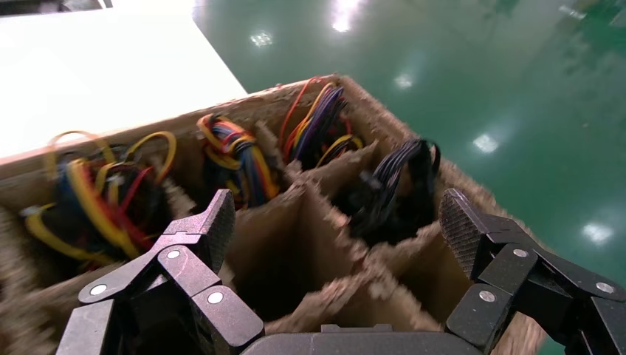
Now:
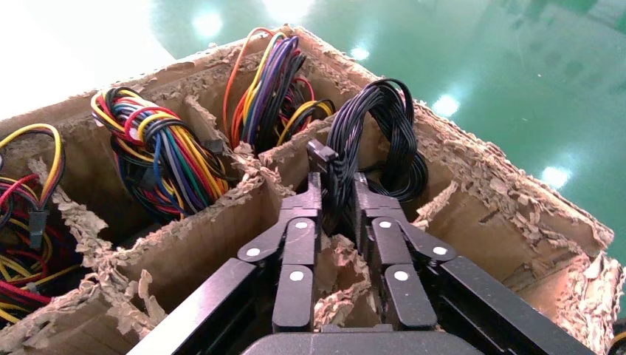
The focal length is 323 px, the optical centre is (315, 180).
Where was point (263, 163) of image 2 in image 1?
[307, 178]
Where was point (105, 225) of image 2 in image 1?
[195, 205]
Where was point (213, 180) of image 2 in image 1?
[272, 186]
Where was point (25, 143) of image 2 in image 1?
[151, 143]
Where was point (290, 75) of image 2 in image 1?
[334, 115]
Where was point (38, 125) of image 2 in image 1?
[161, 133]
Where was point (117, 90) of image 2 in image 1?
[214, 115]
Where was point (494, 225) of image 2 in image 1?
hidden
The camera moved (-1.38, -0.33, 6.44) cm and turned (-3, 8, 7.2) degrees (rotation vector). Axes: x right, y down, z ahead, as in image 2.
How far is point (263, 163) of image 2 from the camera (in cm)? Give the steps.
In image 1: (307, 178)
Lens distortion: small
Corrected for the turn = (307, 178) rotated by (3, -8, -7.2) degrees = (260, 165)
Shift in x = 260 - 263 = -3 px, too small to triangulate
Depth by eye ≈ 19.5 cm
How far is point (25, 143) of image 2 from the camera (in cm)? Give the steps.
In image 1: (151, 143)
Lens distortion: small
Corrected for the turn = (151, 143) rotated by (3, -8, -7.2) degrees = (83, 148)
Shift in x = 83 - 25 = 58 px
Pixels from centre = 83 - 315 = -232 px
Depth = (focal length × move right - pixels from centre × move ahead) / shift = (323 × (-1.38) - (-232) × 6.44) / 58 = (-445.74 - (-1494.08)) / 58 = 1048.34 / 58 = 18.1 cm
